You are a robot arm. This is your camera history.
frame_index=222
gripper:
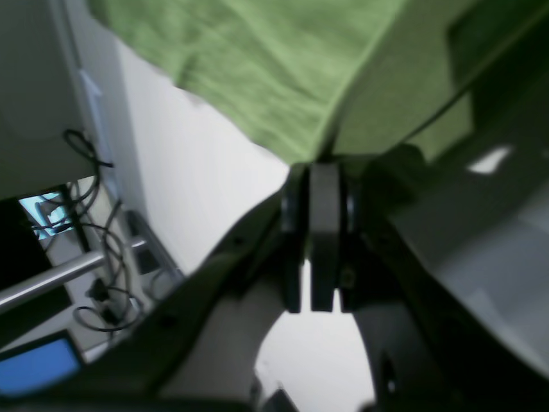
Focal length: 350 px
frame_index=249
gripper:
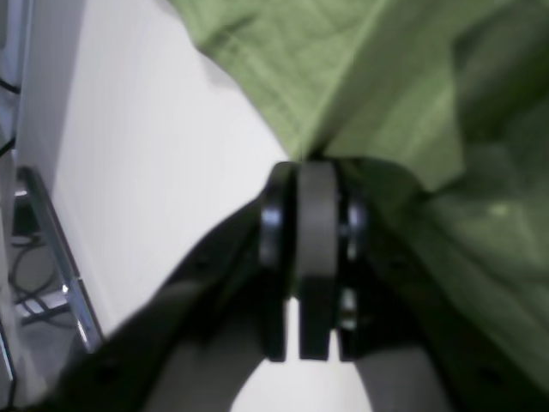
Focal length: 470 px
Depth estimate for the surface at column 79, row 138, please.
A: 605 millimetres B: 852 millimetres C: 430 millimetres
C: 430 millimetres
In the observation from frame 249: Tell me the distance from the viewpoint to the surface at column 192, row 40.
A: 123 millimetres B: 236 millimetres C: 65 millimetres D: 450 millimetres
B: 236 millimetres
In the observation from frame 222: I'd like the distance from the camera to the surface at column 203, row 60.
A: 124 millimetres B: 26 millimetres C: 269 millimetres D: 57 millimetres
C: 269 millimetres
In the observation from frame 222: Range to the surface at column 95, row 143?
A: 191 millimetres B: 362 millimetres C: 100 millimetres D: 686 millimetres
D: 686 millimetres
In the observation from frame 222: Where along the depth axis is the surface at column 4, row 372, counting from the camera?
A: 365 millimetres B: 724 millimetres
B: 724 millimetres
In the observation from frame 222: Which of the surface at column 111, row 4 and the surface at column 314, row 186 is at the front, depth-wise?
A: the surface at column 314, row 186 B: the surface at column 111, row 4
A: the surface at column 314, row 186
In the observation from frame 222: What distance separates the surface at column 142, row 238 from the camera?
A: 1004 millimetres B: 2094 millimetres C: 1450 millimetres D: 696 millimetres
D: 696 millimetres
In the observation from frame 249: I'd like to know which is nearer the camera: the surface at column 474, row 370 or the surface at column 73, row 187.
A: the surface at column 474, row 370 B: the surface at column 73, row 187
A: the surface at column 474, row 370
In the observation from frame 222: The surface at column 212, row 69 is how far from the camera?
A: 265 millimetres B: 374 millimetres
A: 265 millimetres
